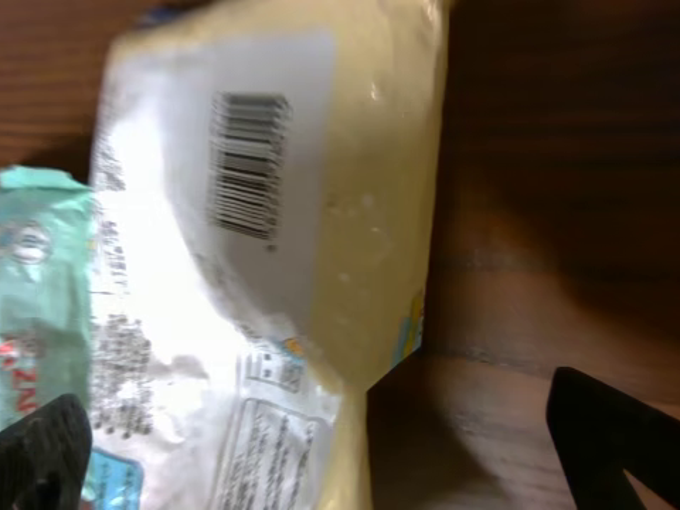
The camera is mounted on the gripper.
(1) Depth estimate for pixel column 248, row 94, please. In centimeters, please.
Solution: ~8.0 cm
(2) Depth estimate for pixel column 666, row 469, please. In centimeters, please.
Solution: ~6.4 cm
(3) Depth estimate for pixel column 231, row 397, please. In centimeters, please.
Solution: ~11.5 cm
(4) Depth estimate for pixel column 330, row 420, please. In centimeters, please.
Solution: ~9.0 cm
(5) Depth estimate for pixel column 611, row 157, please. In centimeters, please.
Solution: ~11.8 cm
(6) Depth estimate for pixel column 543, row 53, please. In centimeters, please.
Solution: ~12.0 cm
